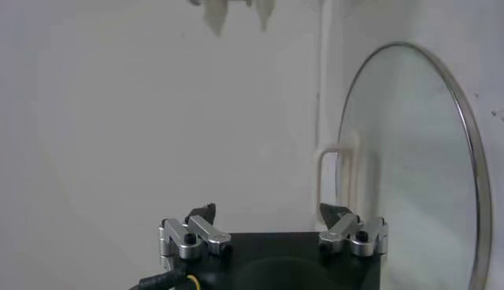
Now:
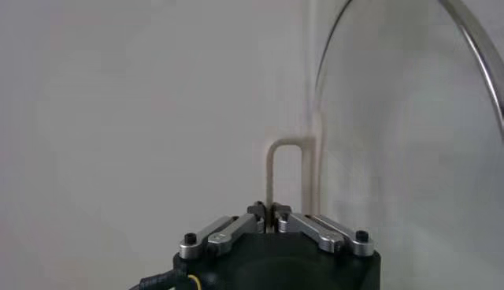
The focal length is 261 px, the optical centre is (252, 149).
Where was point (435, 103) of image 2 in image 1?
[411, 131]
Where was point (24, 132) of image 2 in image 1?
[81, 121]
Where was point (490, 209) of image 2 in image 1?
[433, 200]
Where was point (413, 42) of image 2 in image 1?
[402, 88]
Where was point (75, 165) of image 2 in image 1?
[121, 151]
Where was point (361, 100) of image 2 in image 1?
[367, 120]
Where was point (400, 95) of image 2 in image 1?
[392, 122]
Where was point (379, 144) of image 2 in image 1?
[376, 155]
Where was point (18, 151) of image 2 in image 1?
[75, 136]
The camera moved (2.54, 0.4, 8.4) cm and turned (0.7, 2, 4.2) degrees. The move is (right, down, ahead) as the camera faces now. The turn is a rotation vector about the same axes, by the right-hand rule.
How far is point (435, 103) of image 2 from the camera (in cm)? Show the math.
Same point in image 1: (411, 131)
Lens distortion: small
Without the rotation = (411, 131) rotated by (-0.7, -2, -4.2) degrees = (397, 124)
Shift in x = 397 - 435 = -38 px
Pixels from centre = 397 - 252 = 145 px
Depth = (focal length * move right - pixels from centre * move ahead) / shift = (261 * 2.54 - 145 * 8.4) / (-38) = (662.94 - 1218) / (-38) = -555.06 / (-38) = 14.6 cm
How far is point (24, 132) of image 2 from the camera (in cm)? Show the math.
Same point in image 1: (81, 121)
Lens distortion: small
Without the rotation = (81, 121) rotated by (-0.7, -2, -4.2) degrees = (66, 137)
Shift in x = 66 - 24 = 42 px
Pixels from centre = 66 - 252 = -186 px
Depth = (focal length * move right - pixels from centre * move ahead) / shift = (261 * 2.54 - (-186) * 8.4) / 42 = (662.94 - (-1562.4)) / 42 = 2225.34 / 42 = 53.0 cm
